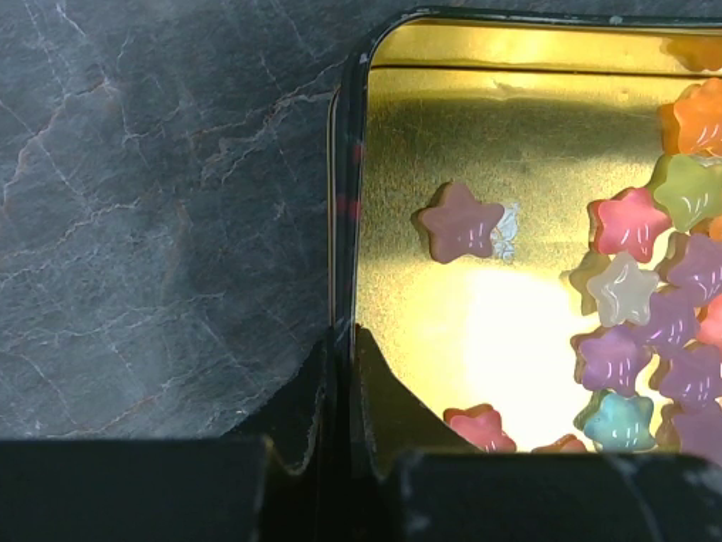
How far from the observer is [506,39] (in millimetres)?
151

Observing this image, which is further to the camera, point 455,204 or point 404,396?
point 455,204

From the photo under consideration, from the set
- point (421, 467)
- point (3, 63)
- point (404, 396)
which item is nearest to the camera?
point (421, 467)

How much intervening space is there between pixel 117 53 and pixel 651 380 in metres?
0.187

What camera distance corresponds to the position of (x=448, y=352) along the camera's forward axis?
16.9 centimetres

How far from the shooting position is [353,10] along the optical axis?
161mm

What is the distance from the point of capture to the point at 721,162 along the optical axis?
168 mm

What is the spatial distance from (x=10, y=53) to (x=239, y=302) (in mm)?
93

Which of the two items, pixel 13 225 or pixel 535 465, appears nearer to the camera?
pixel 535 465

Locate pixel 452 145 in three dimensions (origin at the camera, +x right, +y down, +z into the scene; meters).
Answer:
(0.027, -0.037, 0.164)

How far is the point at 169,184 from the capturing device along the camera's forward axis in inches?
6.37

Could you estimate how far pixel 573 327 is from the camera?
0.170m

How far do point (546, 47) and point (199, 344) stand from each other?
13.3 centimetres

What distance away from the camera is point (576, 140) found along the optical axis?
0.541ft

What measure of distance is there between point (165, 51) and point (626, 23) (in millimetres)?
125

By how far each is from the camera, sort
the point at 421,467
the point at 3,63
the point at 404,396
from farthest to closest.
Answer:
1. the point at 3,63
2. the point at 404,396
3. the point at 421,467

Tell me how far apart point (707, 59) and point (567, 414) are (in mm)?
112

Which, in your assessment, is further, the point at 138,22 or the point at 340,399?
the point at 138,22

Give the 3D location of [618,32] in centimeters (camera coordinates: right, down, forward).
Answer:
(6.9, -6.4, 14.8)

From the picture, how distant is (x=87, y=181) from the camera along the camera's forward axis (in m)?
0.158

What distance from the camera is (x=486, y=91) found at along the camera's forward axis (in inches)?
6.43

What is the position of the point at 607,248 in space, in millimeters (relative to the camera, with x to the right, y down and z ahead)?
(74, -7, 168)

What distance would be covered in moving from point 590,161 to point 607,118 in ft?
0.044
